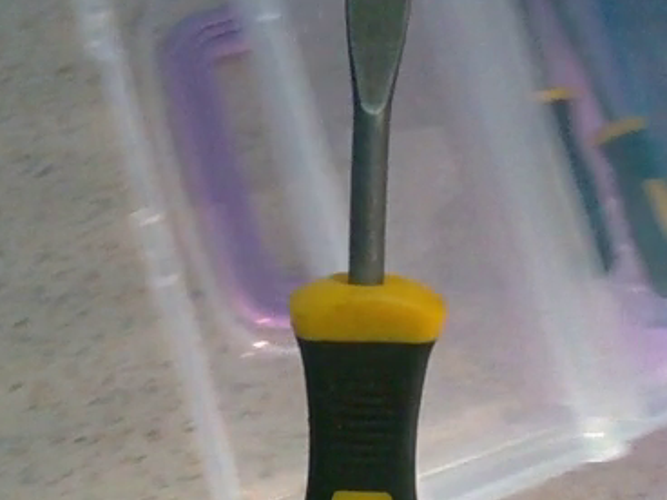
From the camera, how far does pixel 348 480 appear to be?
7.7 centimetres

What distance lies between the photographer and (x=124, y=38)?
10.57 inches

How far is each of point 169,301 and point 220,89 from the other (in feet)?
0.280

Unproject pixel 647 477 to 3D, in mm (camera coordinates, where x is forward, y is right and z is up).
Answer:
(304, 141, -102)

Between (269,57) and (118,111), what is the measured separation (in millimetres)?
65

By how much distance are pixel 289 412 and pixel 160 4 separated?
0.162m

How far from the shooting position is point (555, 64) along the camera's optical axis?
233 mm

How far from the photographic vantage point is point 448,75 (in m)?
0.321

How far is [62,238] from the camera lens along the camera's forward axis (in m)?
0.242

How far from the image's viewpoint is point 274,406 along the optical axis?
0.253m

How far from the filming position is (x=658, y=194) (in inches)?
9.05

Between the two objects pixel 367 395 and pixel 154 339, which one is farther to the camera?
pixel 154 339

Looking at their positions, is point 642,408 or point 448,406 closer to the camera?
point 642,408

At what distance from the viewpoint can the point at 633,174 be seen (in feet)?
0.753

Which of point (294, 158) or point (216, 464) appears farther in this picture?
point (294, 158)

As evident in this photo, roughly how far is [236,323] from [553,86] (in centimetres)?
13.4

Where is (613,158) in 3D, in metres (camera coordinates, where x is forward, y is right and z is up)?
(0.230, 0.091, 0.030)
